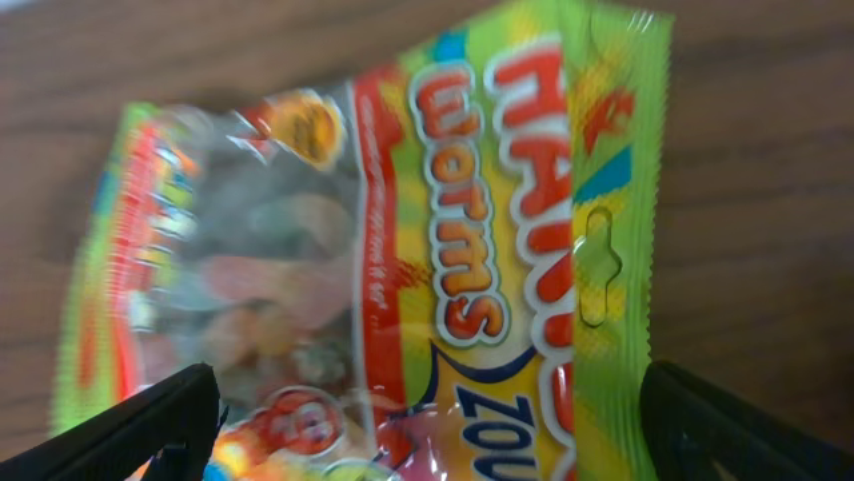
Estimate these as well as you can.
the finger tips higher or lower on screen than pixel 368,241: lower
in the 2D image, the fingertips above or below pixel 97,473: above
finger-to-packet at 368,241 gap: 0.039 m
